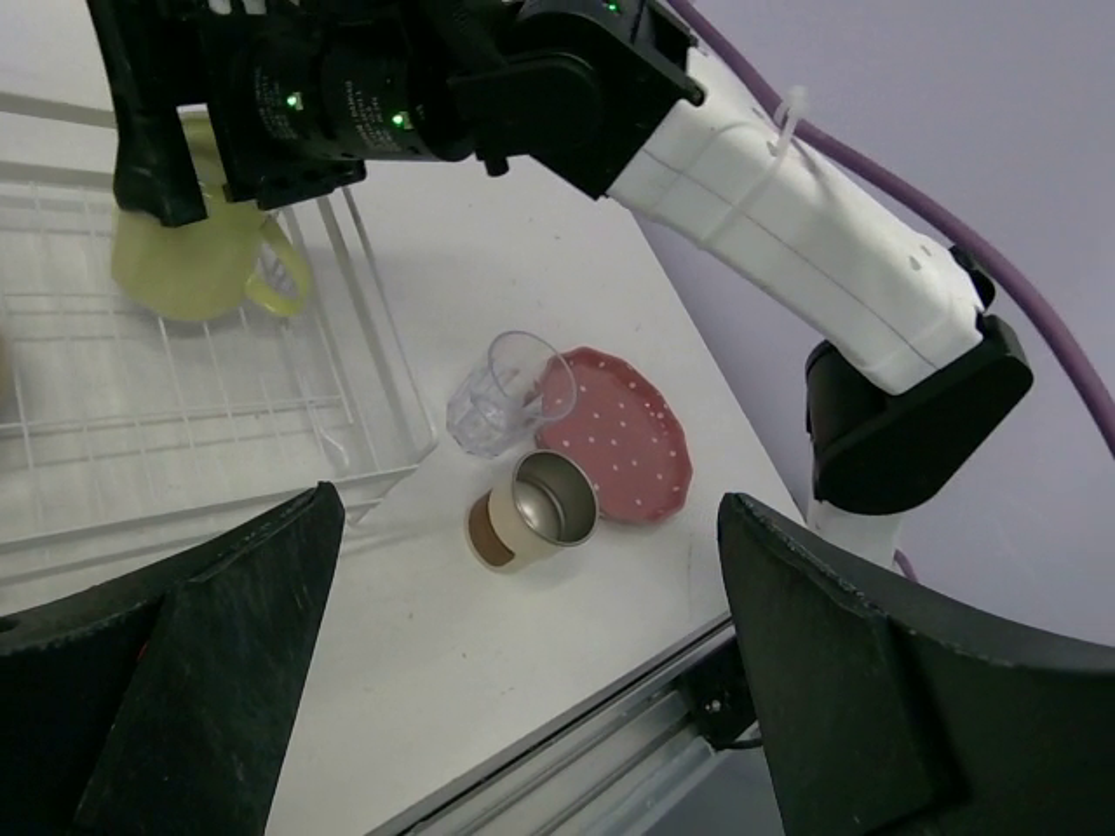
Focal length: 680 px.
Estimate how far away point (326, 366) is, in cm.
54.3
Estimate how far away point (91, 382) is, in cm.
43.3
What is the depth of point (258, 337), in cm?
51.9
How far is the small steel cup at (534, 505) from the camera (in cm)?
52.7
